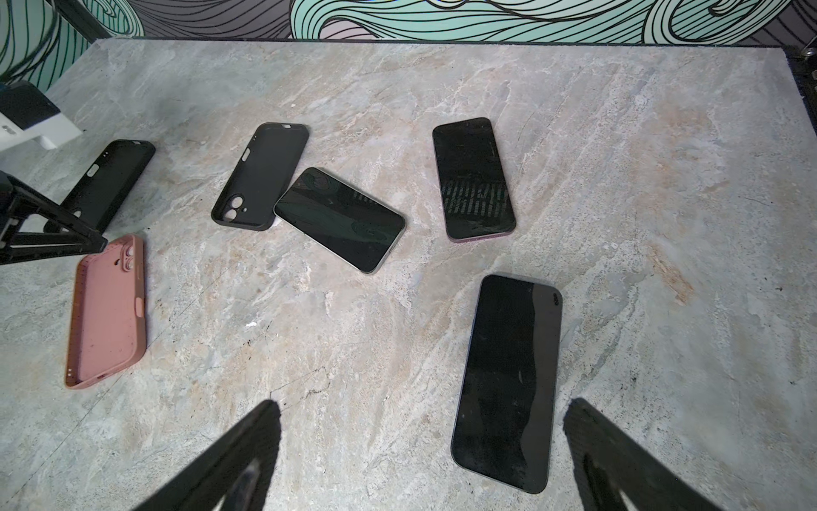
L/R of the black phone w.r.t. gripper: Right
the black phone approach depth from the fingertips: 4.0 inches
